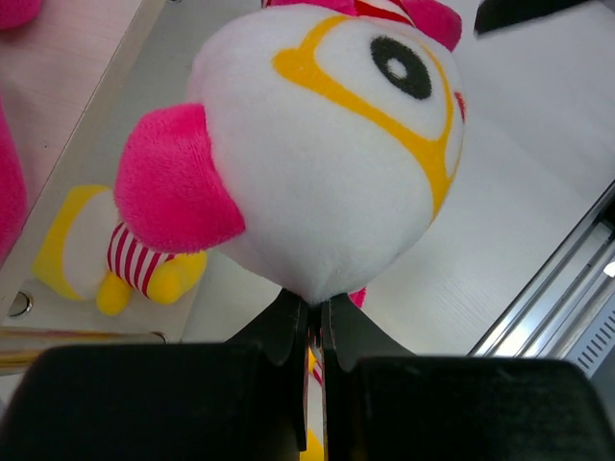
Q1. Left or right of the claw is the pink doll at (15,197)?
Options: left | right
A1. left

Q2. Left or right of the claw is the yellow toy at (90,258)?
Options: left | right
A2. left

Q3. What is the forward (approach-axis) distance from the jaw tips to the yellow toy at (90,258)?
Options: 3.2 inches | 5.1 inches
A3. 5.1 inches

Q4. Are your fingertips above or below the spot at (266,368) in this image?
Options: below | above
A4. above

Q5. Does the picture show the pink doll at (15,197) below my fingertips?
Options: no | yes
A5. no

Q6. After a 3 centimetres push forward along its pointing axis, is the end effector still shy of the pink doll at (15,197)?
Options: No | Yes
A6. No

